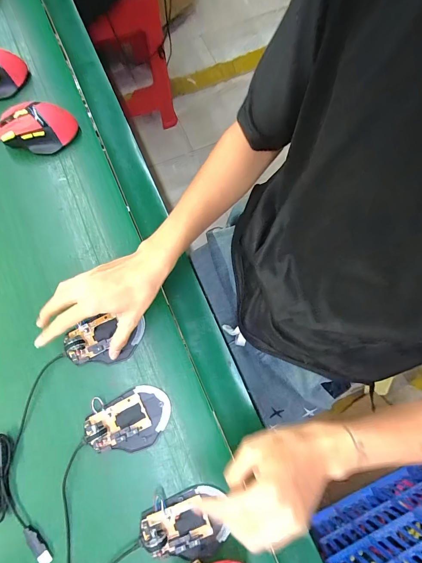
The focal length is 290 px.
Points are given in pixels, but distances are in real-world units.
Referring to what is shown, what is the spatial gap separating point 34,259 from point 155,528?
38.9 cm

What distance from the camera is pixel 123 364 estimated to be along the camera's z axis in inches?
14.97

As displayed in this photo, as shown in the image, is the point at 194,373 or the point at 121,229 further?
the point at 121,229

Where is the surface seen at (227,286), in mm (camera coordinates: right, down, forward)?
(23, 13, 489)

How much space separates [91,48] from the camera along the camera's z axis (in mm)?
514

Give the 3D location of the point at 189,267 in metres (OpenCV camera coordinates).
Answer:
(-0.034, -0.016, 0.426)

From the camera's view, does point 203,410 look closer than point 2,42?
Yes

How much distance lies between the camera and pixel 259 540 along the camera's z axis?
0.879 feet

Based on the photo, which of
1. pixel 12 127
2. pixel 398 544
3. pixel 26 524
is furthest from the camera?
pixel 398 544

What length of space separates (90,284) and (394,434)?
0.359 metres

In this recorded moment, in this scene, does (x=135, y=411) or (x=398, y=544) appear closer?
(x=135, y=411)

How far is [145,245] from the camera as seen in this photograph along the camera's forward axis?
1.179ft

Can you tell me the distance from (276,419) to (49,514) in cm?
35.4

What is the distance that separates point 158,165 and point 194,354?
109.0 centimetres

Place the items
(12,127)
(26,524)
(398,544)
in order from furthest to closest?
1. (398,544)
2. (12,127)
3. (26,524)

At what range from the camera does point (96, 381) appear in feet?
1.205

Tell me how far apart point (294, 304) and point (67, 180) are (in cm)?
38.1

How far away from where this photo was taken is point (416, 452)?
0.313 m

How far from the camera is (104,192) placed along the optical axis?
1.479 feet

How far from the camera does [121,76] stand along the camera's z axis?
1.320 m

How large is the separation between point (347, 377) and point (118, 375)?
0.325m

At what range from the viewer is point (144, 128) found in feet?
4.096

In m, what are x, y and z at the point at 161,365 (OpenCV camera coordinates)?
(-0.070, 0.117, 0.386)
